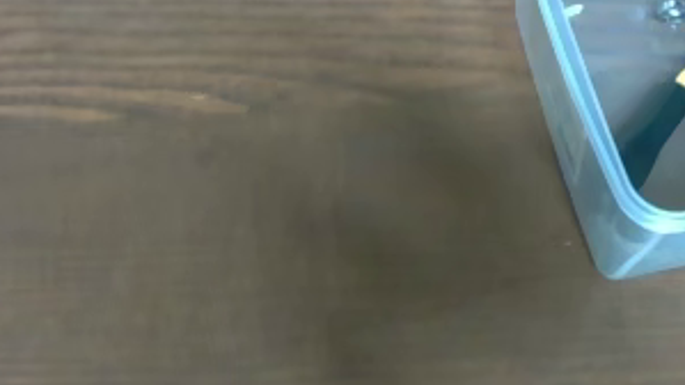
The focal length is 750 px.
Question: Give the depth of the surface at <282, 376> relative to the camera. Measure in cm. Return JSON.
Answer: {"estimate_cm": 32.9}

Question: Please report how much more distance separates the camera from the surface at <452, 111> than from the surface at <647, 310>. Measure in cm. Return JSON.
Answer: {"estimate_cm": 5.4}

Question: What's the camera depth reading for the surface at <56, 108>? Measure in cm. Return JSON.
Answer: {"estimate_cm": 39.9}

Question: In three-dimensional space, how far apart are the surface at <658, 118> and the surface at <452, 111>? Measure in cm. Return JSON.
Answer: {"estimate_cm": 10.2}

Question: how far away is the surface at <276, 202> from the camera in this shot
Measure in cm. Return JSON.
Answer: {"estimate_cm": 36.3}

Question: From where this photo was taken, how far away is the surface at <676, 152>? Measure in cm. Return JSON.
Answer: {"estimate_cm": 34.6}

